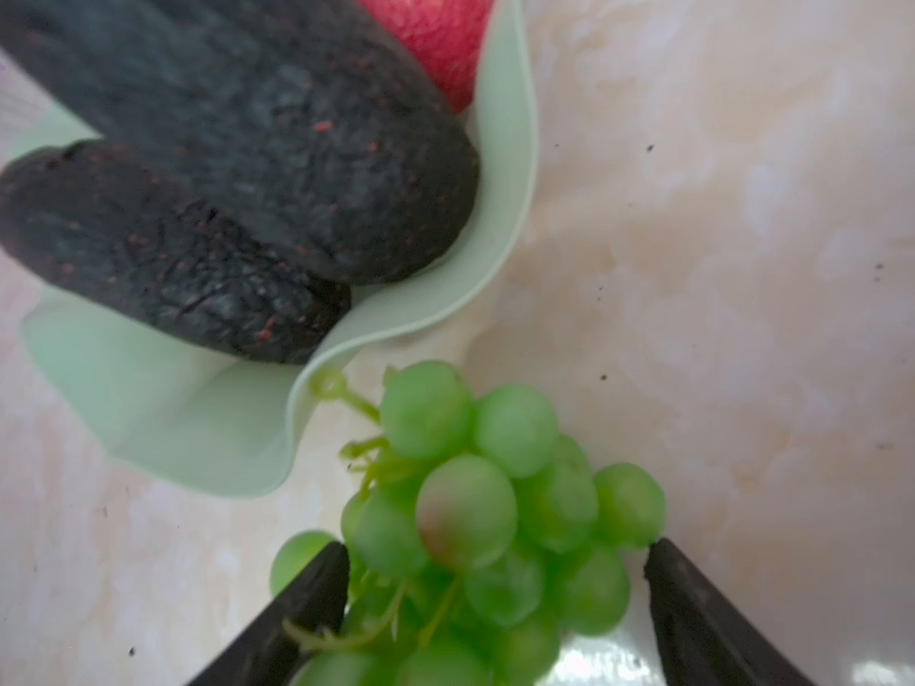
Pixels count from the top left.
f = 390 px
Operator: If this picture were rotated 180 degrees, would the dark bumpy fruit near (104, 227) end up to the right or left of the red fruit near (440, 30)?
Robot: right
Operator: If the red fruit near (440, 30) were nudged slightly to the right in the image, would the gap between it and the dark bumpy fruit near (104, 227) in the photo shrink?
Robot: no
